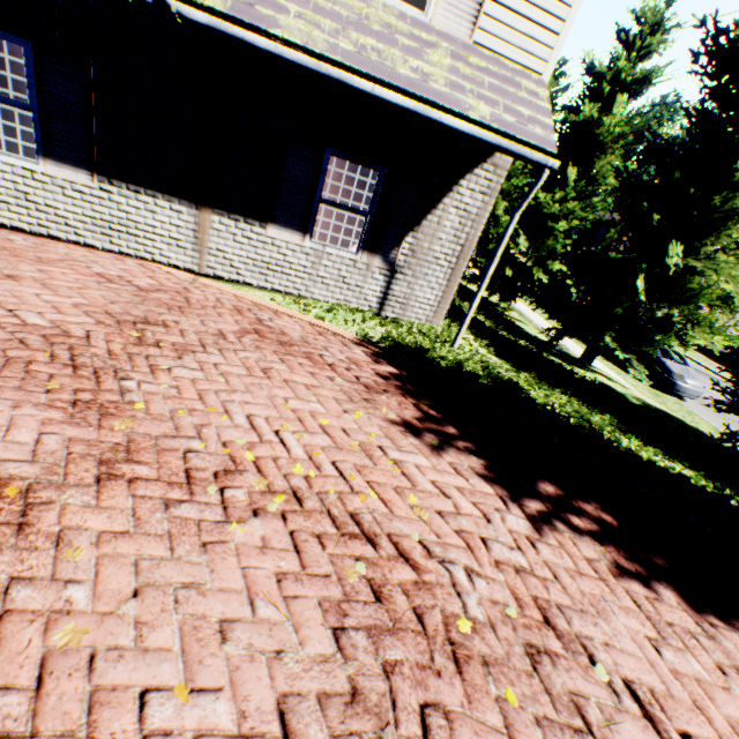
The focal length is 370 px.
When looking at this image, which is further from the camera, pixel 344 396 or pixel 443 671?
pixel 344 396

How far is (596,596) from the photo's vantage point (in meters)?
2.95

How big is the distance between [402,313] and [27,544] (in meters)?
6.50

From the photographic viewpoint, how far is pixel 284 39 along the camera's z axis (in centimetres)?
427

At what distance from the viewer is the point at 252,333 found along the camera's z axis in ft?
17.2

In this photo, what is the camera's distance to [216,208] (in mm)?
6180

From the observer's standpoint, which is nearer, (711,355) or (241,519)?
(241,519)

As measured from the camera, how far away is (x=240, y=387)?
404 centimetres

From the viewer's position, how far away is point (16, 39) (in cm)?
484

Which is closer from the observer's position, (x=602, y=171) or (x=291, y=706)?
(x=291, y=706)

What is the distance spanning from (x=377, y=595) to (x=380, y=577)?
13 centimetres

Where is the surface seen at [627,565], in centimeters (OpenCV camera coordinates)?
(235, 178, 336)

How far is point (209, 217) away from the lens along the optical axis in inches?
246

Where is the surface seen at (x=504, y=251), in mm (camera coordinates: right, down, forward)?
(5623, -4947, 15445)

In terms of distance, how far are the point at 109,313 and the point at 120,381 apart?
1.61 m

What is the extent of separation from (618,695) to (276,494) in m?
2.61

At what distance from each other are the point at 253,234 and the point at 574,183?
45.4 ft

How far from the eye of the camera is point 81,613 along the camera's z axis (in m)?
1.93

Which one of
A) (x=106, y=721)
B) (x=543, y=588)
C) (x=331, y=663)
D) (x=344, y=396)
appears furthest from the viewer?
(x=344, y=396)

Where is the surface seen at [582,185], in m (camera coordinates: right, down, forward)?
(7.63, -6.60, 13.24)

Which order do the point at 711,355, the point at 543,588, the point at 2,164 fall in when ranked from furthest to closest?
1. the point at 711,355
2. the point at 2,164
3. the point at 543,588

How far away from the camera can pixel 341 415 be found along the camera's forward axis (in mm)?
4082

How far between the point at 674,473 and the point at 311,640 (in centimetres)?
613
